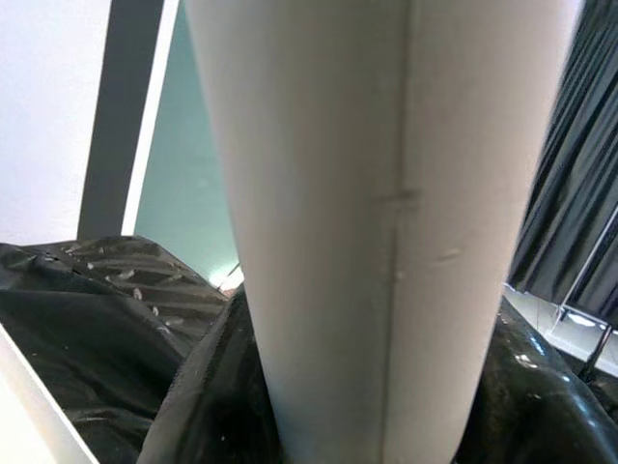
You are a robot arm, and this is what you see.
Q: So how far away from us is point (x=412, y=297) in this picture? No need to be exact.
A: 2 inches
Q: What's the camera's distance to the leg at (x=386, y=192)? No need to be exact.
A: 2 inches
Q: Do you think point (x=230, y=14) or point (x=207, y=335) is closer to the camera?
A: Point (x=230, y=14)
Q: I'd like the distance from the camera to point (x=260, y=94). No need to be exact.
A: 2 inches
Q: Is point (x=268, y=449) in excess of 1 inch from the lens? Return a boolean.
A: True
Q: Point (x=225, y=343) closer than 4 inches to the lens? Return a boolean.
A: True
